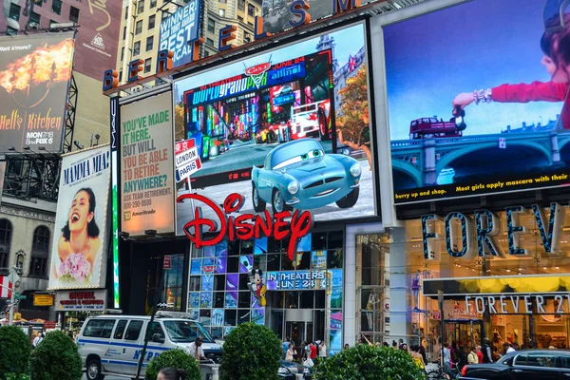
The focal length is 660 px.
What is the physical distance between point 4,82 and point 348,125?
132 ft

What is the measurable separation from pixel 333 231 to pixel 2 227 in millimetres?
33494

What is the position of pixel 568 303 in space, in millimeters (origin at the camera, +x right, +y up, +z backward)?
(10935, -4377, -25422)

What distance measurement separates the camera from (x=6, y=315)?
38.3 meters

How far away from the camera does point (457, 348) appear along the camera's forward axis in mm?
29062

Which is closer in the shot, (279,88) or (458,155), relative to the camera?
(458,155)

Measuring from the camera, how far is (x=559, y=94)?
1019 inches

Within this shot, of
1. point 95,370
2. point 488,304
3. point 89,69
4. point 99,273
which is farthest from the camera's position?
point 89,69

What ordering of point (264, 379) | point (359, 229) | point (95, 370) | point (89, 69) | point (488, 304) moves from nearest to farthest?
point (264, 379) → point (95, 370) → point (488, 304) → point (359, 229) → point (89, 69)

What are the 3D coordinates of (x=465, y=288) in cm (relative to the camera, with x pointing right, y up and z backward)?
(776, -422, -2828)

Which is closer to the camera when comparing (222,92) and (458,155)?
(458,155)

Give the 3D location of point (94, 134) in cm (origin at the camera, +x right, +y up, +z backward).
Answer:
(-1925, 562, -6662)

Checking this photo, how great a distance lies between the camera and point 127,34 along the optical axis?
7988cm

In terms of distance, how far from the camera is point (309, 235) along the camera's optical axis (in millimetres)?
35406

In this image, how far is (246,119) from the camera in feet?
119

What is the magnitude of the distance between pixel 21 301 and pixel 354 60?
38.1 meters

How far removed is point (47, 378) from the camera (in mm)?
16312

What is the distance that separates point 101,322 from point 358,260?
13.8 metres

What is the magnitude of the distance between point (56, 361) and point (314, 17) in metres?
29.2

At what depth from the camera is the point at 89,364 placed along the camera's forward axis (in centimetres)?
2380

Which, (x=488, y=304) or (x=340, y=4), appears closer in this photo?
(x=488, y=304)

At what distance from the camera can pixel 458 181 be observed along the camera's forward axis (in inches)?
1120

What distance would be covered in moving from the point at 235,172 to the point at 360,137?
26.7ft
